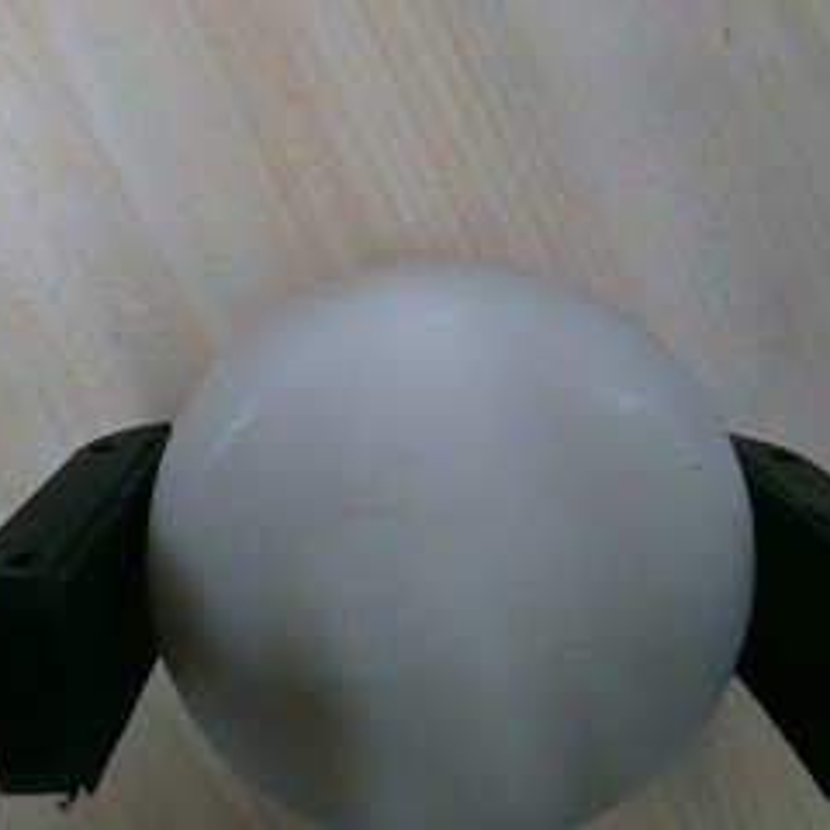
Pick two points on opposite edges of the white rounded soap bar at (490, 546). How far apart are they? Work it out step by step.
Physical size ≈ 6.0 cm
Opposite edges: (150, 546), (752, 546)
Apparent size = 752 − 150 = 602 px
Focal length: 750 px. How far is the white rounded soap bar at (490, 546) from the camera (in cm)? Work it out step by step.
Distance = focal length × physical size ÷ apparent size = 750 × 6.0 ÷ 602 = 7.5 cm
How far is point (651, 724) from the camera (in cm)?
7.2
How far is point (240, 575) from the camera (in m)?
0.072
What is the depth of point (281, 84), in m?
0.105
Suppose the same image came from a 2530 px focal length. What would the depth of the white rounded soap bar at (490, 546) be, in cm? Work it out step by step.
Distance = focal length × physical size ÷ apparent size = 2530 × 6.0 ÷ 602 = 25.2 cm
